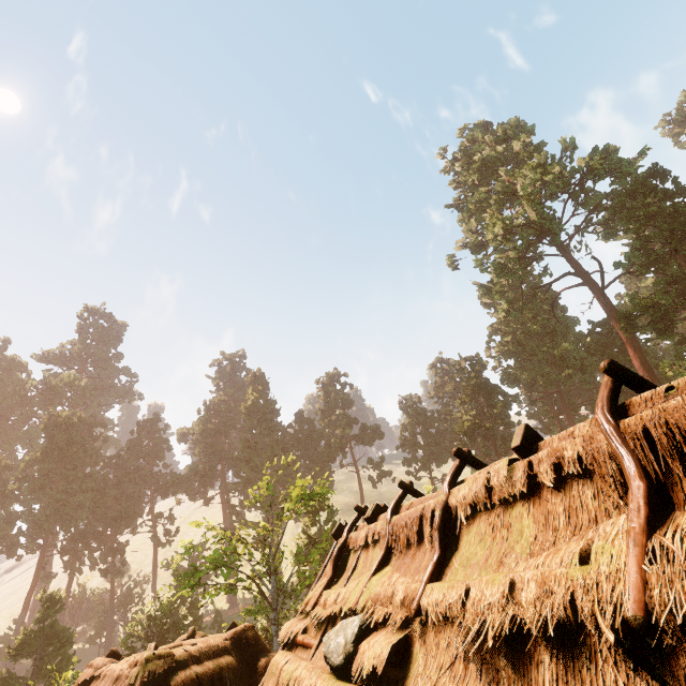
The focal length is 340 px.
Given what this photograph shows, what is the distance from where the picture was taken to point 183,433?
197ft

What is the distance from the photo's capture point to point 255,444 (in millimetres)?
51688

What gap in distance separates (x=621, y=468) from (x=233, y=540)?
2108 centimetres

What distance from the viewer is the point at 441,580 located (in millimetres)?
3621

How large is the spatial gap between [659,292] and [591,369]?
46.5 feet

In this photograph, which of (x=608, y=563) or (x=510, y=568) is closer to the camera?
(x=608, y=563)

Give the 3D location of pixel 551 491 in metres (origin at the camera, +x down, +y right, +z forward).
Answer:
(1.33, 1.86, 3.06)

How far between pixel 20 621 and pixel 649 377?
6666cm

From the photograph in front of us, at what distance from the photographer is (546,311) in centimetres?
4428

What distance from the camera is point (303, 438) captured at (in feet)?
174

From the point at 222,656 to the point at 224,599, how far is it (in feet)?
176

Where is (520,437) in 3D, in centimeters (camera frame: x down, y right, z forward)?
(101, 188, 364)

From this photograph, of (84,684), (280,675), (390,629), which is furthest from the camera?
(84,684)

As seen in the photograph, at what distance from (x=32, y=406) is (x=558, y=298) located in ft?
285

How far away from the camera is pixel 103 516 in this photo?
42031mm

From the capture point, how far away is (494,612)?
259 centimetres

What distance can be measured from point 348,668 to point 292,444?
5065 centimetres

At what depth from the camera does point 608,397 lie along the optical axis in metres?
2.91

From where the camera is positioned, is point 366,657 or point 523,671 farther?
point 366,657

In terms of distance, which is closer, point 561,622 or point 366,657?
point 561,622

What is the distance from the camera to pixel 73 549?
3962 cm

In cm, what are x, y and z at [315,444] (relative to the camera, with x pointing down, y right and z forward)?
(1604, -433, 5431)

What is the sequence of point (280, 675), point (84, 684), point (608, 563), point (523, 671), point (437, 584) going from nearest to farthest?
point (608, 563), point (523, 671), point (437, 584), point (280, 675), point (84, 684)
